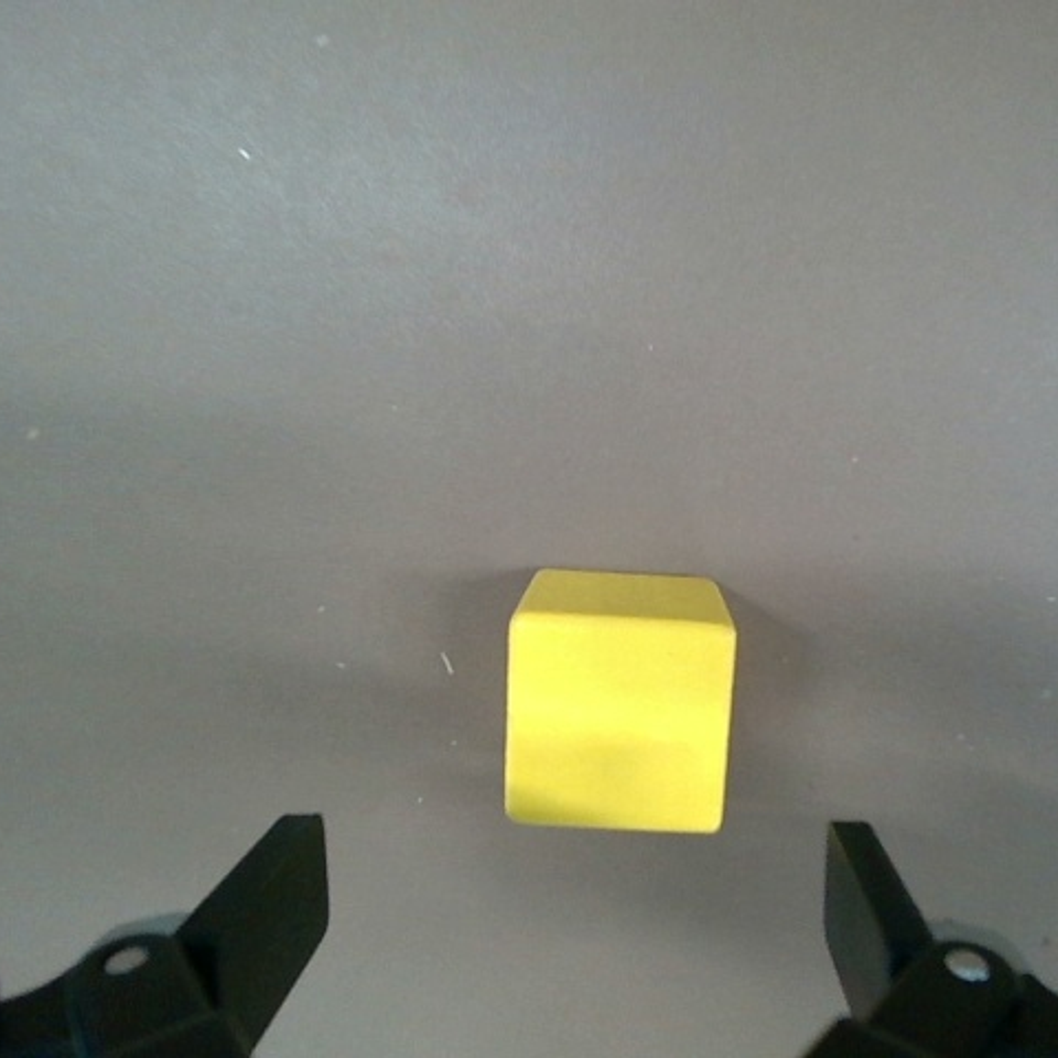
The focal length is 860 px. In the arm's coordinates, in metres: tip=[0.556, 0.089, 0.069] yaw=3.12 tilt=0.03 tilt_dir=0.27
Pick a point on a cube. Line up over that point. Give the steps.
Cube: pixel (616, 699)
Spot straight below the gripper: (594, 788)
Error right in the picture ≈ 0.005 m
Error up in the picture ≈ 0.020 m
Picture right, in the arm's axes = (cos(yaw), sin(yaw)) = (cos(3.12), sin(3.12)) = (-1.000, 0.022)
Picture up, in the arm's axes = (-sin(yaw), cos(yaw)) = (-0.022, -1.000)
Move = error right * picture right + error up * picture up = 0.005 * (-1.000, 0.022) + 0.020 * (-0.022, -1.000) = (-0.005, -0.020) m
Goal = tip + move = (0.556, 0.089) + (-0.005, -0.020) = (0.551, 0.069) m
Length of the move = sqrt((-0.005)^2 + (-0.020)^2) = 0.021 m
Lined up before the move (within 0.02 m)? 0.021 >= 0.02, so no
